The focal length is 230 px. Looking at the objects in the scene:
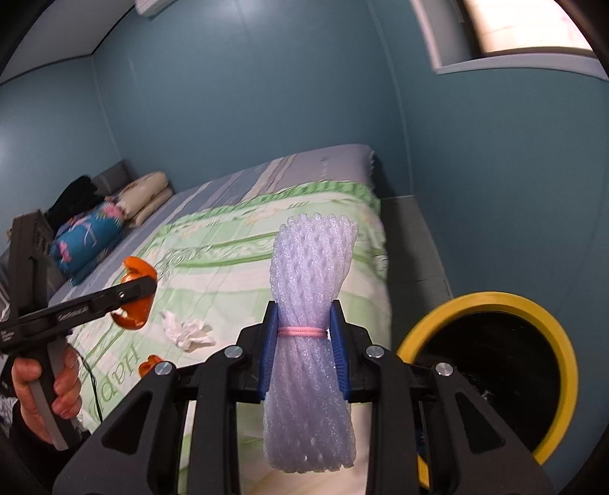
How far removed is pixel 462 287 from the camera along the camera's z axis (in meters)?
0.72

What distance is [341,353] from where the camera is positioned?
0.268 ft

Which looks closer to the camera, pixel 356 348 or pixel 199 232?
pixel 356 348

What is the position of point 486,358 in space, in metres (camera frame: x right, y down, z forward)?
(0.294, 0.179, 0.257)

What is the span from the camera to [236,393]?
64 millimetres

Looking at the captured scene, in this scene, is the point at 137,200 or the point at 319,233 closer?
the point at 319,233

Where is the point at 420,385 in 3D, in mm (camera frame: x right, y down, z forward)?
(40, 47, 62)

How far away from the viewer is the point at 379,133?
1.41 meters

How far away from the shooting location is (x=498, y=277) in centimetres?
43.3

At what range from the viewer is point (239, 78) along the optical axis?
1.32 meters

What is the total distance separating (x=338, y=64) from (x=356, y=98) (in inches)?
10.65

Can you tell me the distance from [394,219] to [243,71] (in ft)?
4.91

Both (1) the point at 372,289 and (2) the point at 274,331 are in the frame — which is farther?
(1) the point at 372,289

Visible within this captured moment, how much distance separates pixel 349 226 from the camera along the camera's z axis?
0.462 feet

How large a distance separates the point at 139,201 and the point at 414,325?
2.04m

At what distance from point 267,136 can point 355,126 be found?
637 millimetres

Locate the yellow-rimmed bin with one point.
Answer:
(560, 343)

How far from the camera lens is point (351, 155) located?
1203mm
